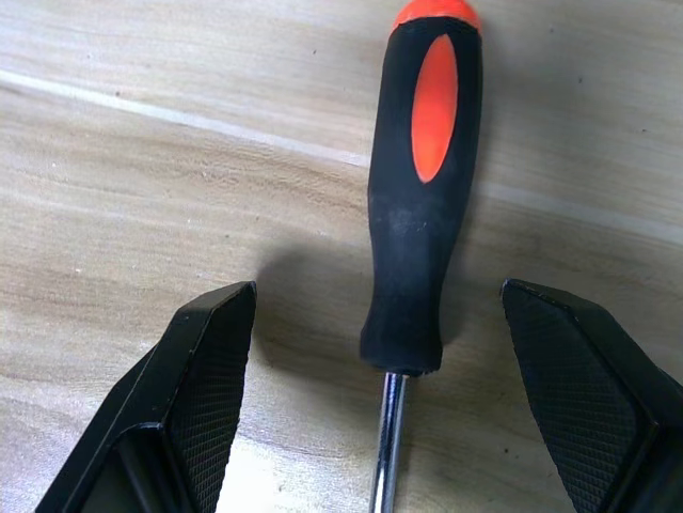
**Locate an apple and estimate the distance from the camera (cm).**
This photo doesn't show any apple.

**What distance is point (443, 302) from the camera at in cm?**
Maybe 10.7 centimeters.

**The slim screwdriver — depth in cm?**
9.5 centimeters, roughly.

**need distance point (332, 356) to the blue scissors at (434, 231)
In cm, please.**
This photo doesn't show any blue scissors.

